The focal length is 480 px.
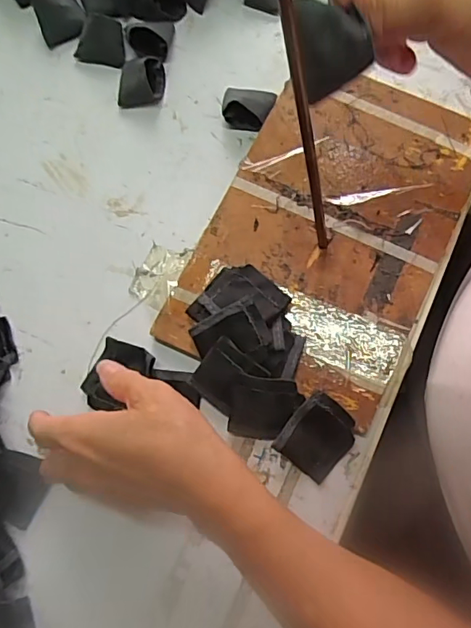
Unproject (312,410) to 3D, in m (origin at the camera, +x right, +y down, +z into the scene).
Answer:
(0.060, 0.070, 0.341)

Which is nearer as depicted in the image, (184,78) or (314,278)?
(314,278)

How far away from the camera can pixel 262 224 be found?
39.0 cm

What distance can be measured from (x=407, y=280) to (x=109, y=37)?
0.33m

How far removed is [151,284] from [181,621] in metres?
0.24

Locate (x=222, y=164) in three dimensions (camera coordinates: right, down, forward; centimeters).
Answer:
(-0.4, -12.6, 42.6)

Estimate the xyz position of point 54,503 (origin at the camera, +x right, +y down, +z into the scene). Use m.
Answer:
(-0.120, 0.137, 0.379)

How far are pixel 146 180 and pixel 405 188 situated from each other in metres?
0.22

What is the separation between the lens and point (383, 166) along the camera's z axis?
383 millimetres

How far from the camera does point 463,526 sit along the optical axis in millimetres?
318

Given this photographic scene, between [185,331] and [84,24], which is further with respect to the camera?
[84,24]

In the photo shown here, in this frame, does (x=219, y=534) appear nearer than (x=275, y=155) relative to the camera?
Yes

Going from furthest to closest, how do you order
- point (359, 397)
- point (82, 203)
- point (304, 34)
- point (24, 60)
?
point (24, 60) > point (82, 203) > point (359, 397) > point (304, 34)

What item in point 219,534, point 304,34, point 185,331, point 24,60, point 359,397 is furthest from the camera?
point 24,60

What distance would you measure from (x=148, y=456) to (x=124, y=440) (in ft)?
0.05

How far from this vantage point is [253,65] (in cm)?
44.1

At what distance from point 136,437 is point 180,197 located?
8.53 inches

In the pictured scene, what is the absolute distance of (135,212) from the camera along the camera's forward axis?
1.403ft

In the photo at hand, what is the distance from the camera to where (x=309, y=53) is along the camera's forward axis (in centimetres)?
20.9

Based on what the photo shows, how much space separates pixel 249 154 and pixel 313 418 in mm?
219

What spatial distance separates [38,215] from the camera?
1.455 feet

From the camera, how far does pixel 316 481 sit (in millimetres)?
344

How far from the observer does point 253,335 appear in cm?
35.2
